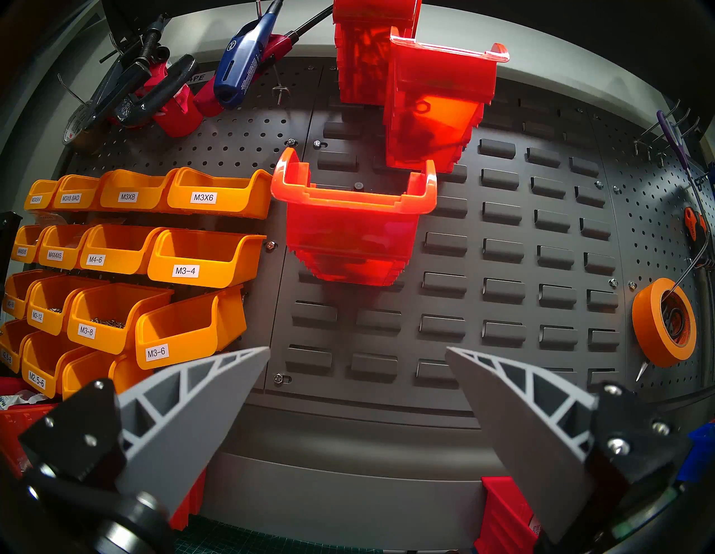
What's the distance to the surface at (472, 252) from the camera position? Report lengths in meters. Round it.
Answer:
0.32 meters.
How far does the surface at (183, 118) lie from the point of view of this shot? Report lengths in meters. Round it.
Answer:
0.34 meters.
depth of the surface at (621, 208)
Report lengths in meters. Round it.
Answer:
0.34 meters.
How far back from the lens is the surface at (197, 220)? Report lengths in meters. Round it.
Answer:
0.34 meters.
